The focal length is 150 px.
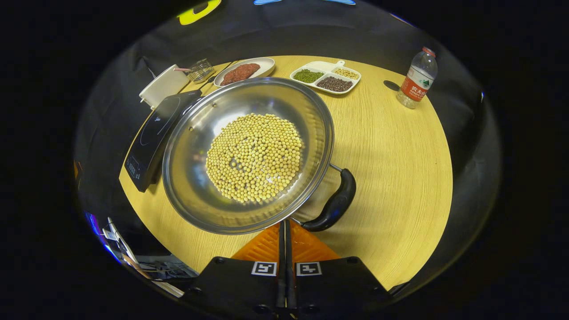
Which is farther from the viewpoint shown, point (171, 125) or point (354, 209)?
point (171, 125)

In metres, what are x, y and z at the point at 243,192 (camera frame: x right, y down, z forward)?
(-0.060, 0.048, 0.195)

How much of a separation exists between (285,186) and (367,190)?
4.78 inches

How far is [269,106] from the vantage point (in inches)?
8.80

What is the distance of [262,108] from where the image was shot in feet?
0.755

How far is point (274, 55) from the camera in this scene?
423mm

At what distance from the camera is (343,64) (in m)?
0.299

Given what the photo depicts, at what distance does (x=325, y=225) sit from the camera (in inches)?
5.40

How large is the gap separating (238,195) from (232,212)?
31mm

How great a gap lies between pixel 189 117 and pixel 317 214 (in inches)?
11.33

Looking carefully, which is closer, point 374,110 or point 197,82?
point 374,110

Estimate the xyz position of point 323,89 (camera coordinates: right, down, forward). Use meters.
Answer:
(0.083, -0.183, 0.262)

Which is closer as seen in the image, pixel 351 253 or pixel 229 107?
pixel 351 253

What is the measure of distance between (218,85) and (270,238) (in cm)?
47.7

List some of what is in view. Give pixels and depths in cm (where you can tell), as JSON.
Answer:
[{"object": "water bottle", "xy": [417, 79]}, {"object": "black induction cooktop", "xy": [153, 134]}, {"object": "steel pot", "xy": [195, 195], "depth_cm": 18.0}]

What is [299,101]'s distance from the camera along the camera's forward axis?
187mm

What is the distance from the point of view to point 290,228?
0.119 metres

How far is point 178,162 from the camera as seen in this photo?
196mm
